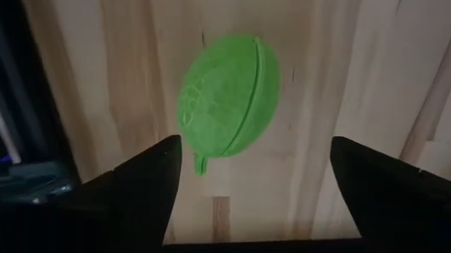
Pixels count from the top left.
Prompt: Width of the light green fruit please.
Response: 6 cm

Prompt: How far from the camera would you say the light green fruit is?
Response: 13 cm

